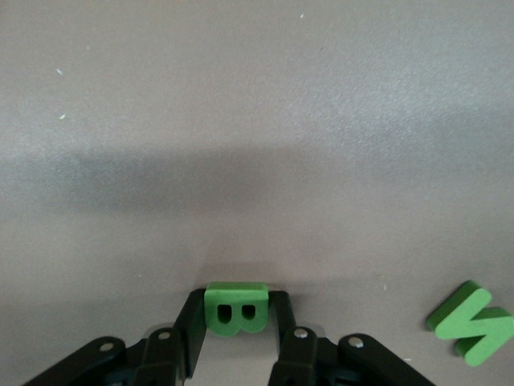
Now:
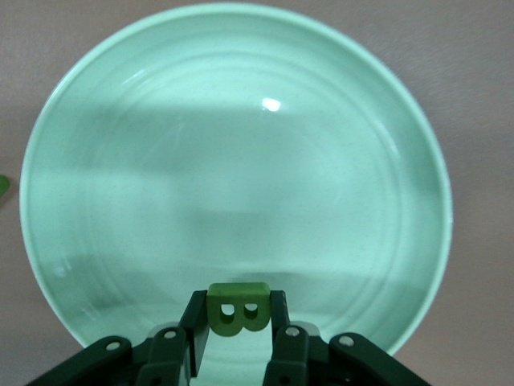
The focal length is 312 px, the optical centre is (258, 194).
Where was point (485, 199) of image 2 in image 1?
out of view
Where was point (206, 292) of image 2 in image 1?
on the gripper
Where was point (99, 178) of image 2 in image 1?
out of view
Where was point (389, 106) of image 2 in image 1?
out of view
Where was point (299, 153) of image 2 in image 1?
out of view
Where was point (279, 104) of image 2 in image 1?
out of view
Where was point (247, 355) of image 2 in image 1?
out of view
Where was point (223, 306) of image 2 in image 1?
moved
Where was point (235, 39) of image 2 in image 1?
out of view
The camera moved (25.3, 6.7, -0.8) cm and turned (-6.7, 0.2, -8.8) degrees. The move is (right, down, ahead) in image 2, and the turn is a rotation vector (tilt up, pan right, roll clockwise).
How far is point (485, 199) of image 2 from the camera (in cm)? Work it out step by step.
Match in image 1: out of view, so can't triangulate
Estimated depth ≈ 15.7 cm
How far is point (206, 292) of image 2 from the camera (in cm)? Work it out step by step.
Match in image 1: it moves with the camera, so can't triangulate
Estimated depth ≈ 15.5 cm
